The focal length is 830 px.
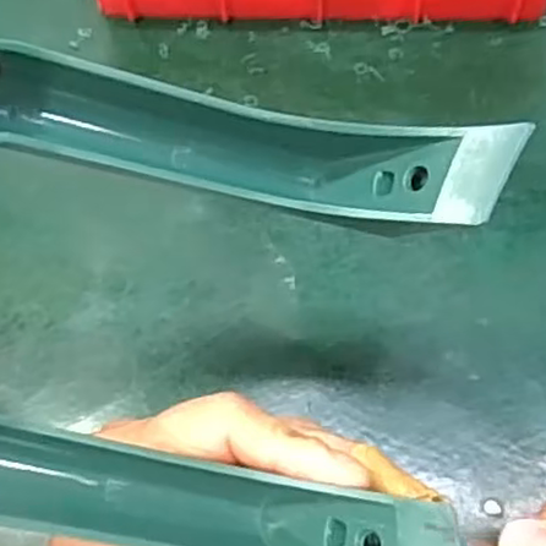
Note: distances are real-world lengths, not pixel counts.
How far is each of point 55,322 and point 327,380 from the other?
120 millimetres

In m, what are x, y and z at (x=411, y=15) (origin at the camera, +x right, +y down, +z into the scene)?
(0.067, -0.125, 0.399)

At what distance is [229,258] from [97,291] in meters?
0.060

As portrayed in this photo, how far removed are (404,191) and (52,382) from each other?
185 mm

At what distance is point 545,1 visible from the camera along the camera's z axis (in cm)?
39.1

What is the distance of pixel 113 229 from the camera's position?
1.233 feet

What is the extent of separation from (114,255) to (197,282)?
41 mm

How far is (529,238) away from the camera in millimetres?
356

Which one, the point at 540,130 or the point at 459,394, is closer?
the point at 459,394

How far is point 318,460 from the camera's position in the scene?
0.217 meters

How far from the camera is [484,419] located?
33.1cm

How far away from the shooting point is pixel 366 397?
0.338 meters

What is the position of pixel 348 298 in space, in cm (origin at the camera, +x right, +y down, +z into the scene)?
(3.2, 1.1, 35.3)

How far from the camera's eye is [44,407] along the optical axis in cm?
34.2

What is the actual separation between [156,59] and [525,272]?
0.664ft

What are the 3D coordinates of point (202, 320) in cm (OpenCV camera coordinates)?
(-3.0, 2.0, 35.4)

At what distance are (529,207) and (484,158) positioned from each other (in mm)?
151

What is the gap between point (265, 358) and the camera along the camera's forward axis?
1.135 ft

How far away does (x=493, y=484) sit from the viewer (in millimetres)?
320
